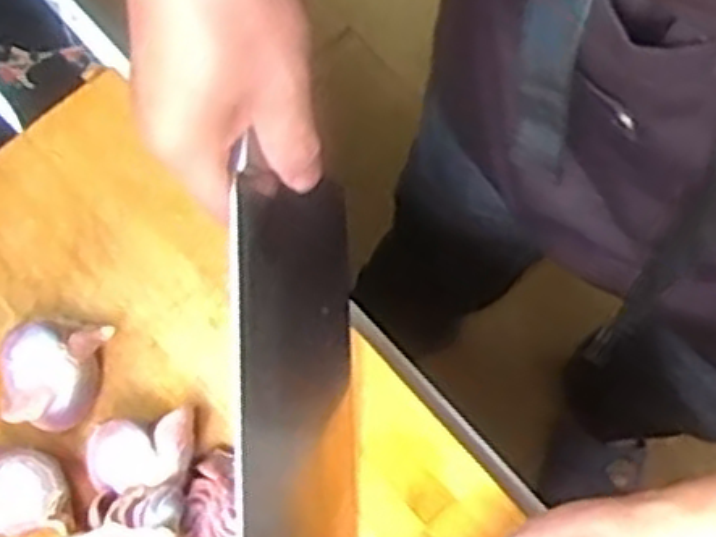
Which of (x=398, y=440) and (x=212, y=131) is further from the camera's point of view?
(x=398, y=440)

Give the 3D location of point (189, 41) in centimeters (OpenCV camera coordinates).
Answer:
(-5.9, -8.0, 37.1)

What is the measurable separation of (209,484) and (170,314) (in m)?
0.088

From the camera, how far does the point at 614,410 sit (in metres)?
1.114

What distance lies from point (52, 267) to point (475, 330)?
0.712 meters

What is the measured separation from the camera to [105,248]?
51.4cm

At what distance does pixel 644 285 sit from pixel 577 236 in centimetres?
12.3

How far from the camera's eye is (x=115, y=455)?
454 millimetres

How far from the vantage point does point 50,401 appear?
46.3 centimetres

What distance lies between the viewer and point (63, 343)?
18.55 inches

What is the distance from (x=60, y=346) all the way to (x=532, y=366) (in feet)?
2.537

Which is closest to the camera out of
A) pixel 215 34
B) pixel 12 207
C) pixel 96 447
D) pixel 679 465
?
pixel 215 34

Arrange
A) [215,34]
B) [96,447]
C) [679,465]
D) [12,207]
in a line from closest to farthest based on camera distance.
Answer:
1. [215,34]
2. [96,447]
3. [12,207]
4. [679,465]

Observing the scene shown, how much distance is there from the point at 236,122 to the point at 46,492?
184 mm

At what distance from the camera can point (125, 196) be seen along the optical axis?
1.712ft

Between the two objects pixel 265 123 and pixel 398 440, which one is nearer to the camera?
pixel 265 123

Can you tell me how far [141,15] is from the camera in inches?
14.84

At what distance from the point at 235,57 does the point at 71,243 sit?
0.185 meters

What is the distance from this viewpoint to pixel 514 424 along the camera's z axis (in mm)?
1157

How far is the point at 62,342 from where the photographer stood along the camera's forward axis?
472 millimetres

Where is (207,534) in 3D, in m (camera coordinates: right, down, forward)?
(-0.065, 0.115, 0.449)

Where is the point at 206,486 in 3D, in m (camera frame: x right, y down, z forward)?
(-0.067, 0.096, 0.457)

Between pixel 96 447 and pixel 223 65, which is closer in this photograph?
pixel 223 65
